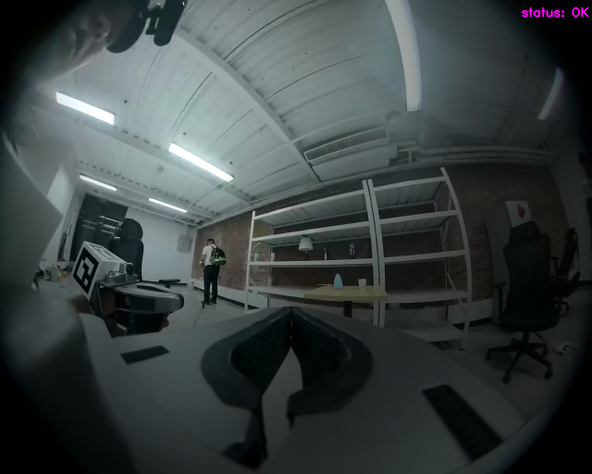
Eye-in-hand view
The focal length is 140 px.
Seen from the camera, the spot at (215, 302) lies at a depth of 3.09 meters.
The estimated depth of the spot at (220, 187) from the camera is 2.63 meters.
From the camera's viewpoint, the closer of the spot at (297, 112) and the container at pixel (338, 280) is the container at pixel (338, 280).
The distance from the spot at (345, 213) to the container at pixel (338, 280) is 1.41 meters.
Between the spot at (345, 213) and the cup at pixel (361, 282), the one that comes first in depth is the cup at pixel (361, 282).
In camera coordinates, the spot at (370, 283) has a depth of 1.85 meters.
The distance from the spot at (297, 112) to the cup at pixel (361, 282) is 2.18 meters.
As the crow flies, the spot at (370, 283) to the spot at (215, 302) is 3.49 meters.
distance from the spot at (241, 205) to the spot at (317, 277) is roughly 3.09 meters
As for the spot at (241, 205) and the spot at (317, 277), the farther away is the spot at (241, 205).
